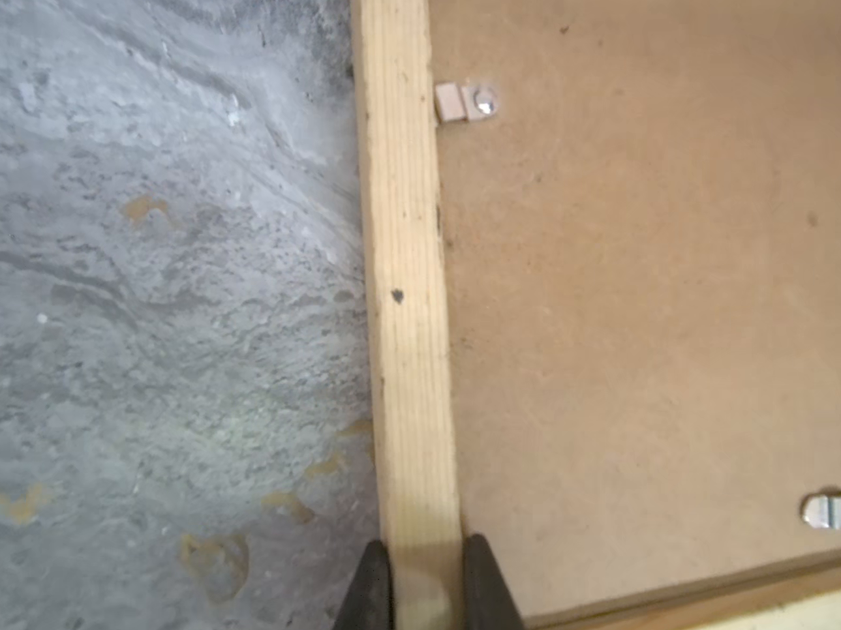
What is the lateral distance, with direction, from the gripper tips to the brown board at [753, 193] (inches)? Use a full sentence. The off-center distance of the brown board at [753, 193] from the gripper centerline is 3.5 inches to the right.
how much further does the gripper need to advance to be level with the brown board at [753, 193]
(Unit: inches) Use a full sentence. In the pointing direction, the distance still to close between the jaws and the brown board at [753, 193] is 2.1 inches.
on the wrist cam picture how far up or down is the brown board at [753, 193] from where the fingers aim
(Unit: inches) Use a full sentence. In the wrist camera image, the vertical offset of the brown board at [753, 193] from the gripper's pointing line is 2.4 inches up.
